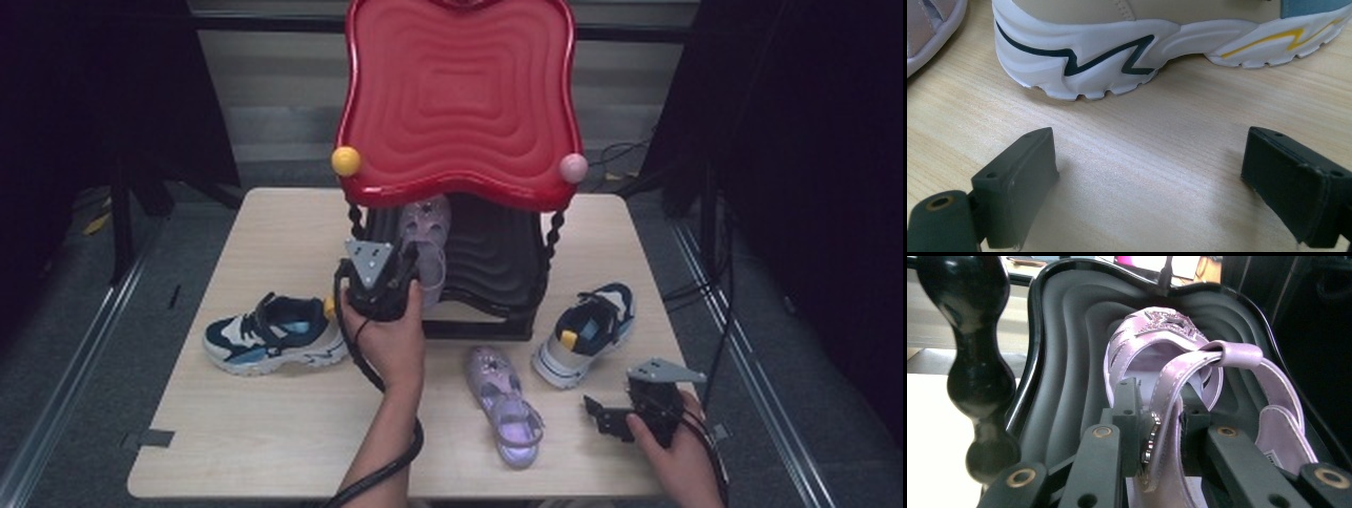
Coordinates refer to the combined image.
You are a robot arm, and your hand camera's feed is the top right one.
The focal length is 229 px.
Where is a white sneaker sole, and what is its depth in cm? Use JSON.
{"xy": [1117, 43], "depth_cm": 9.8}
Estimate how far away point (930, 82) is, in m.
0.126
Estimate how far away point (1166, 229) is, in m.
0.090
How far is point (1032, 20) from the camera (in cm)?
9.0
